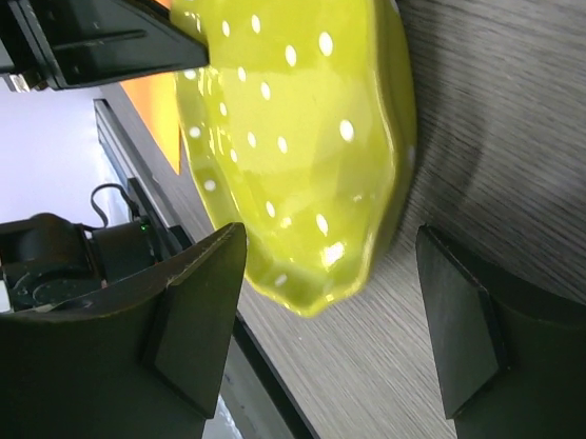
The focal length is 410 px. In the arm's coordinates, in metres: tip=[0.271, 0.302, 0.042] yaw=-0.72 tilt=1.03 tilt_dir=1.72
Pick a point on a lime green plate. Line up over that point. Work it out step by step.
Lime green plate: pixel (297, 117)
Spot straight below the gripper: (375, 222)
Offset right in the picture ≈ -0.051 m
Offset up in the picture ≈ 0.036 m
Picture right, in the arm's axes = (cos(yaw), sin(yaw)) = (cos(-0.72), sin(-0.72)) = (0.752, -0.659)
Picture up, in the arm's axes = (-sin(yaw), cos(yaw)) = (0.659, 0.752)
Move = offset right × picture right + offset up × picture up = -0.051 × (0.752, -0.659) + 0.036 × (0.659, 0.752) = (-0.015, 0.061) m
Goal = tip + move = (0.271, 0.302) + (-0.015, 0.061) = (0.256, 0.363) m
Distance to move = √((-0.015)² + 0.061²) = 0.063 m
Lined up before moving (within 0.02 m)? 0.063 ≥ 0.02, so no
